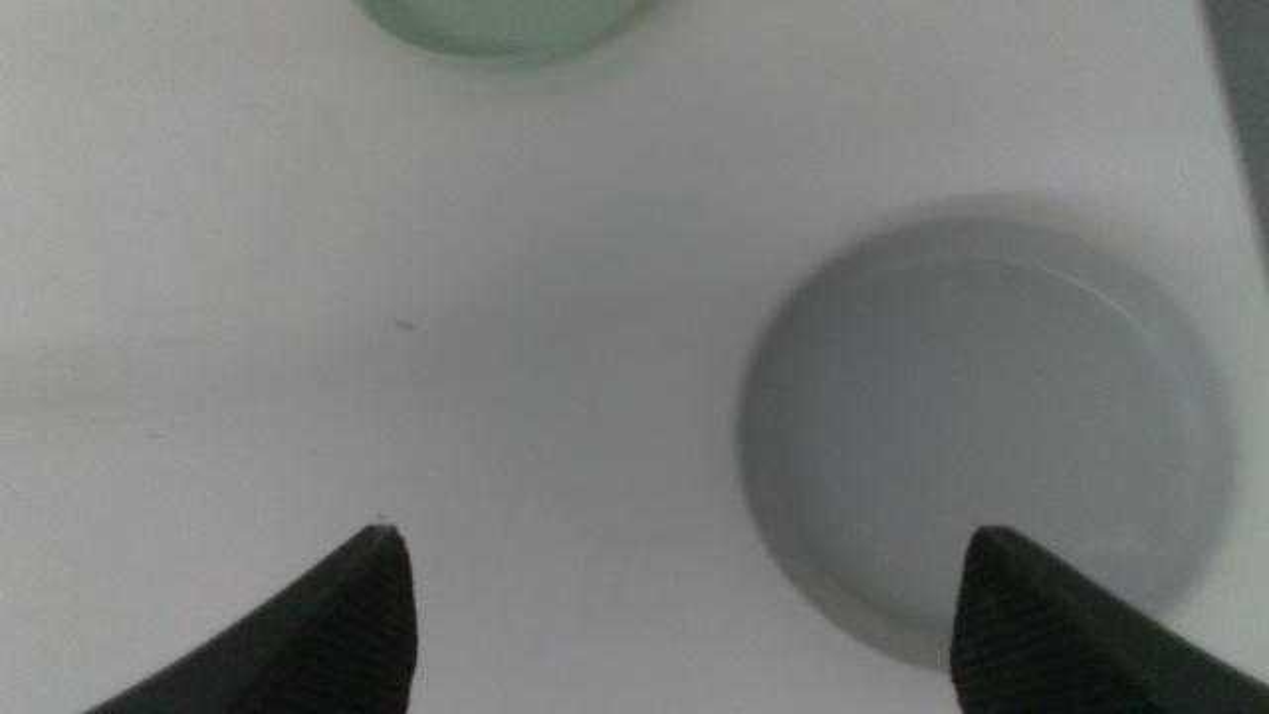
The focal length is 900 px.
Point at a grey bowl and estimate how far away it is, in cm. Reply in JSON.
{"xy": [992, 437], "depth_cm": 36.2}
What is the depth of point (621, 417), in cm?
38.5
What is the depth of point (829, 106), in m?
0.416
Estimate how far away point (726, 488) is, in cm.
37.1
